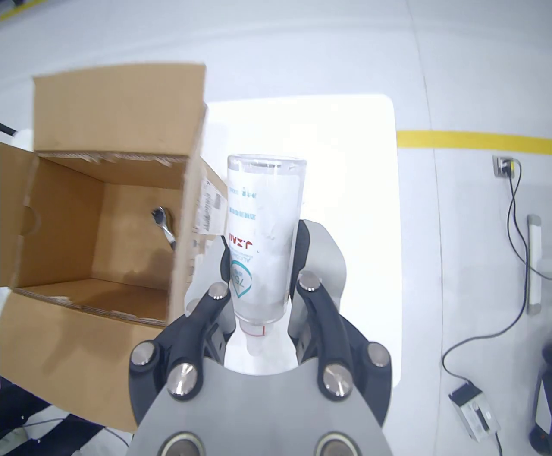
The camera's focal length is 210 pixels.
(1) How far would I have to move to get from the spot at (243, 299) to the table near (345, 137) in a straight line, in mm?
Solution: 424 mm
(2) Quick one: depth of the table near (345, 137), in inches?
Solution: 16.7 in
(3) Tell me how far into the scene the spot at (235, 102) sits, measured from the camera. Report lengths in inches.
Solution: 17.7 in
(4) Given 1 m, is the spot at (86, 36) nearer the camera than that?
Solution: nope
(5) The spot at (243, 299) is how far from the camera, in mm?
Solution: 114 mm
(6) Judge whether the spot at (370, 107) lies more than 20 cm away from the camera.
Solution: yep
